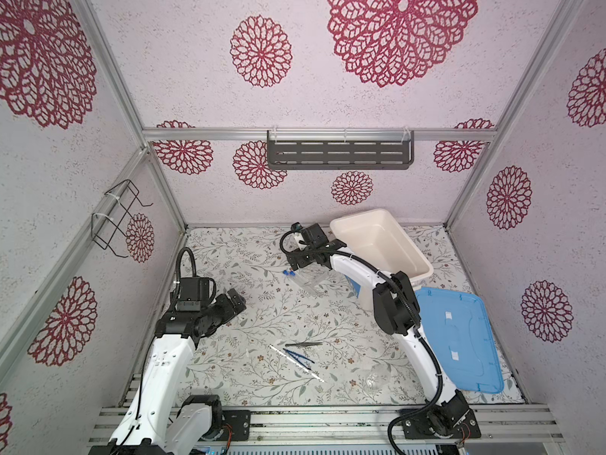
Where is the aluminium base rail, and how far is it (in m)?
(346, 426), 0.768 m
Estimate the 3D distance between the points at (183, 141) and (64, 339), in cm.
68.9
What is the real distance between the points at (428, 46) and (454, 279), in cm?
76.4
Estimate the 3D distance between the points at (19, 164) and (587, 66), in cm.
127.3
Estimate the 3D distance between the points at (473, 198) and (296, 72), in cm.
82.1
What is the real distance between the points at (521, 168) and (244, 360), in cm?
104.8
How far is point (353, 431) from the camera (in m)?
0.750
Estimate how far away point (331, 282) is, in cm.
105.2
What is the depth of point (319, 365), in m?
0.859
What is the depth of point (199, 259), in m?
1.128
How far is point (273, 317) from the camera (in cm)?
96.5
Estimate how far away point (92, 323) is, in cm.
75.0
